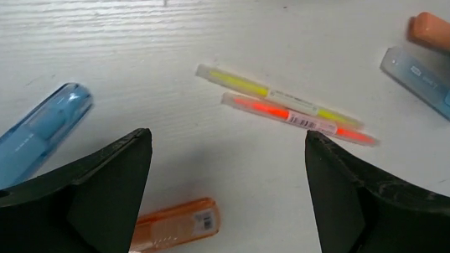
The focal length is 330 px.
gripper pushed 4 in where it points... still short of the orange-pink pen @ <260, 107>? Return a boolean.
false

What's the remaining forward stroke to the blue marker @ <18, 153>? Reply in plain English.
Something like 0.4 in.

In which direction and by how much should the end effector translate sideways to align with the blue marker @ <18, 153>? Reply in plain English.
It's 4.6 in left.

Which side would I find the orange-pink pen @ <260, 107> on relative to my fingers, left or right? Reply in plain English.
Hmm, right.

